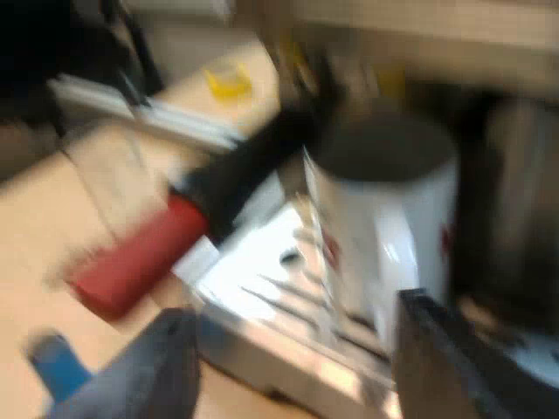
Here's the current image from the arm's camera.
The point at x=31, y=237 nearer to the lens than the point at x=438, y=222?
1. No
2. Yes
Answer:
1
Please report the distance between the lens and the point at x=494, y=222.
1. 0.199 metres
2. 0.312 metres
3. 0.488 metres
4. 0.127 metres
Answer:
2
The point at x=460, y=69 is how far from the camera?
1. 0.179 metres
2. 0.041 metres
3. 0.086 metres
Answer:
1
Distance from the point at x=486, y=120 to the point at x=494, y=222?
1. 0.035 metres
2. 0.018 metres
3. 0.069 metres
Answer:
3
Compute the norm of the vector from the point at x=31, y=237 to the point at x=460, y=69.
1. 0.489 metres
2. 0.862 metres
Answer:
1
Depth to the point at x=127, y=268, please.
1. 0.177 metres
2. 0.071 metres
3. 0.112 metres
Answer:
1
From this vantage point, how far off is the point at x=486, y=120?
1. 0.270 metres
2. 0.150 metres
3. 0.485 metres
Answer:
1
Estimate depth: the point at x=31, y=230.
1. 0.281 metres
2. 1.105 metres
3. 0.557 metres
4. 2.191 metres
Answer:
3
